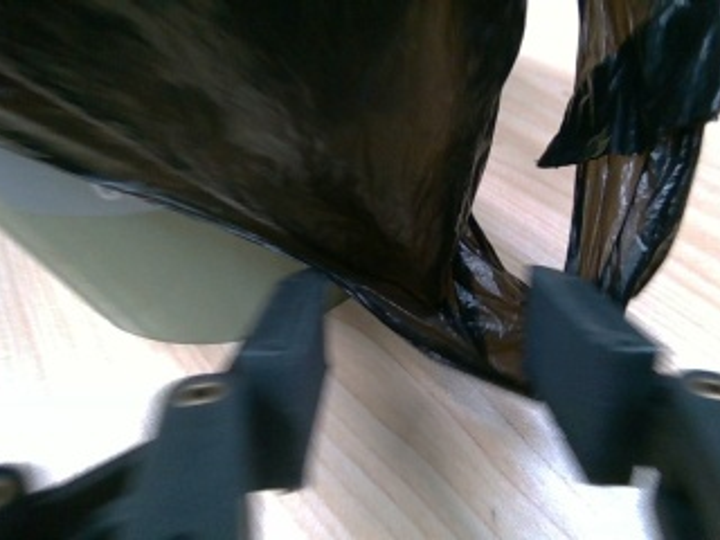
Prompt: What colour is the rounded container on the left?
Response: Pale green

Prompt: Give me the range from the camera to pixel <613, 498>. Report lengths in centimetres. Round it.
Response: 14cm

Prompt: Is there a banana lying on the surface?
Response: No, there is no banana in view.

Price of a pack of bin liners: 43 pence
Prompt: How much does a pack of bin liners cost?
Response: 43 pence

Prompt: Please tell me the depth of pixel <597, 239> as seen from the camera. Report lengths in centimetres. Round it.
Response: 10cm

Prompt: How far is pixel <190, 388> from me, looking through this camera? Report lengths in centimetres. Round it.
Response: 7cm

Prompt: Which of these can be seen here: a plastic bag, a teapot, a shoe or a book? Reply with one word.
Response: Bag

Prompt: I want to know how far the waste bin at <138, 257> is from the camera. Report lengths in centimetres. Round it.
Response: 14cm

